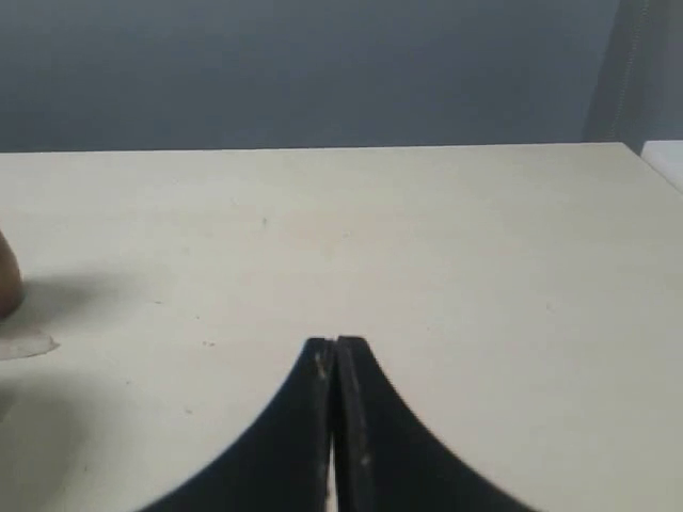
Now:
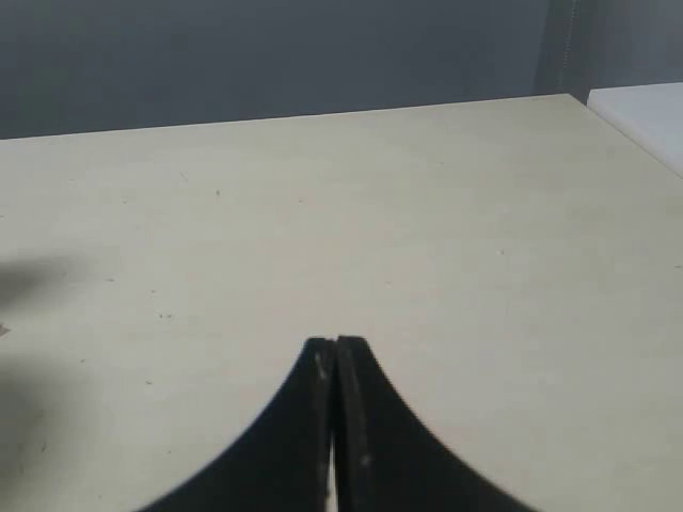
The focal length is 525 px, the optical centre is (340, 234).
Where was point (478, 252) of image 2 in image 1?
[524, 302]
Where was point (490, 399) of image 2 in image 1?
[532, 461]
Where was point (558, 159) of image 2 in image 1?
[610, 211]
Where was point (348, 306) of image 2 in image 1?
[388, 348]
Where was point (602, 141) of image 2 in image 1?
[656, 195]
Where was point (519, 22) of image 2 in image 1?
[572, 67]
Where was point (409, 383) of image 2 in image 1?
[448, 435]
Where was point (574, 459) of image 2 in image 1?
out of view
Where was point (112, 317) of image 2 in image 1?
[158, 339]
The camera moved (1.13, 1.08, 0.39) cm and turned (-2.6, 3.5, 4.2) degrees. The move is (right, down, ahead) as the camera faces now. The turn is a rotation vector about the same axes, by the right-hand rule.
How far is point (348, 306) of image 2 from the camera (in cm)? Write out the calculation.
In image 1: (388, 348)
Lens distortion: small
With the camera's turn undone = (388, 348) rotated by (2.6, -3.5, -4.2) degrees = (363, 320)
Disparity in x = 363 - 348 = 15 px
Pixels from centre = 363 - 340 = 23 px
Depth = (focal length × move right - pixels from centre × move ahead) / disparity = (525 × 1.13 - 23 × 0.39) / 15 = (593.25 - 8.97) / 15 = 584.28 / 15 = 39.0 cm
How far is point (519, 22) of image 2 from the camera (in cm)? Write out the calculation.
In image 1: (572, 67)
Lens distortion: small
With the camera's turn undone = (572, 67) rotated by (2.6, -3.5, -4.2) degrees = (525, 29)
Disparity in y = 29 - 22 = 7 px, too small to triangulate
Estimated depth ≈ 92.1 cm
